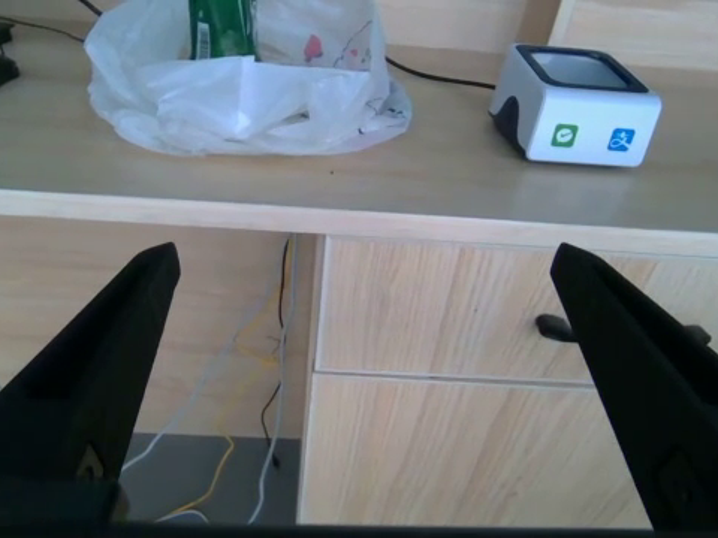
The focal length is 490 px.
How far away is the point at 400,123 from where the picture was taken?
1.283ft

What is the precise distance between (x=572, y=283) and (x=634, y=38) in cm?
78.9

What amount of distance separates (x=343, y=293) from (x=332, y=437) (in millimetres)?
170

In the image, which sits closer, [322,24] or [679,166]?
[679,166]

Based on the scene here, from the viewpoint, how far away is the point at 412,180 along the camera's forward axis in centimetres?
34.3

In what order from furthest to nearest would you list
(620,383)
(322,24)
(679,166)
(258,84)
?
1. (322,24)
2. (679,166)
3. (258,84)
4. (620,383)

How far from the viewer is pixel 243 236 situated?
2.706 ft

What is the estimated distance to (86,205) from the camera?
283 millimetres

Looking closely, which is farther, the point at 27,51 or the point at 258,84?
the point at 27,51

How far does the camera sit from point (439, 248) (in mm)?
317

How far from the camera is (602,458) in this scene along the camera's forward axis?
18.62 inches

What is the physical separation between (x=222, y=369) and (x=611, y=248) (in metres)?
0.863

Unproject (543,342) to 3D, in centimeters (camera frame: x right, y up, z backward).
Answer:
(14.0, -5.7, -37.9)

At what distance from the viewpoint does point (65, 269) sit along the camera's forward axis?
0.853 meters

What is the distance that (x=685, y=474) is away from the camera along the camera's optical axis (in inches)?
3.22

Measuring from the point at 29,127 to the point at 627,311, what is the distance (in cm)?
41.9

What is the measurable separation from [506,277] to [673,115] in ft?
1.173

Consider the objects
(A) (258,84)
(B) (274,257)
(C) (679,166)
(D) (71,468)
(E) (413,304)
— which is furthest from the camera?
(B) (274,257)

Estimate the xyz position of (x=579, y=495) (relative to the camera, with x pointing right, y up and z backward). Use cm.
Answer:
(22.7, -23.6, -50.9)

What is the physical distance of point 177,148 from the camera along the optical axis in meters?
0.333

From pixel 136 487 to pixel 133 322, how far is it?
115.3 centimetres

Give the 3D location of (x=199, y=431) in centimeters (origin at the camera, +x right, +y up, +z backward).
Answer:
(-39.0, -39.6, -114.7)
